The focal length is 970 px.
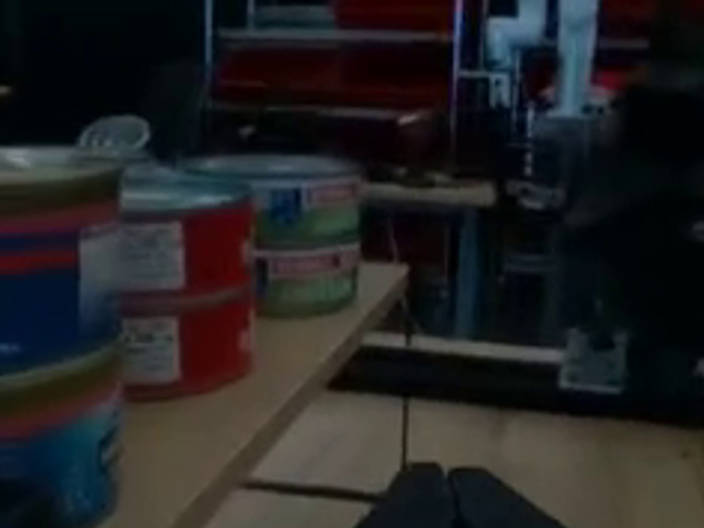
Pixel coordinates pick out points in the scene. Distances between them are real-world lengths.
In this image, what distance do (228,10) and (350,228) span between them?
3887 mm

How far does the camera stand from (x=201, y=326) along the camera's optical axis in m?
0.319

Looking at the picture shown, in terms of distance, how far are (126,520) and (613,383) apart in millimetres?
573

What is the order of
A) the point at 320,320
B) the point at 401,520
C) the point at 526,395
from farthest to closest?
the point at 526,395, the point at 320,320, the point at 401,520

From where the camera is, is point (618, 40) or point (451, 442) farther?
point (618, 40)

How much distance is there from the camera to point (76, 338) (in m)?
0.205

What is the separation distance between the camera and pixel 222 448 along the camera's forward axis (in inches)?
10.93

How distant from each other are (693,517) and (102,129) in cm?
131.3

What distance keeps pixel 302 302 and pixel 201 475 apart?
18.0cm

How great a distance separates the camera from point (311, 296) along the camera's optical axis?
433mm

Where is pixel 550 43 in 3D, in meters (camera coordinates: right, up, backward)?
(0.551, 0.607, -2.737)

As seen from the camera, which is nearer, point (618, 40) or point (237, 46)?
point (618, 40)

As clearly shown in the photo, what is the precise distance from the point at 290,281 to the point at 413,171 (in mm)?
2792

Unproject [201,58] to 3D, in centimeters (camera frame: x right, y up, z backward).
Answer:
(-61.0, 82.5, -401.7)

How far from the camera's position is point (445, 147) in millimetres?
3361

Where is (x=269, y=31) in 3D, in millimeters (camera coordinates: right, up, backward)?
(-327, 919, -3958)

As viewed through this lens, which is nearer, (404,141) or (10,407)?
(10,407)

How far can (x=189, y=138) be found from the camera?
3.828m

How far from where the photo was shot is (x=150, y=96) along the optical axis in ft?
13.259

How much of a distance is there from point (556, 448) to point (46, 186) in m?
0.532

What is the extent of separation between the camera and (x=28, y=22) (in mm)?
4233

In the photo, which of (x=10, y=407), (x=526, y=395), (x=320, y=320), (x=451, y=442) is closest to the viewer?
(x=10, y=407)

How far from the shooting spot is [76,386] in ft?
0.678
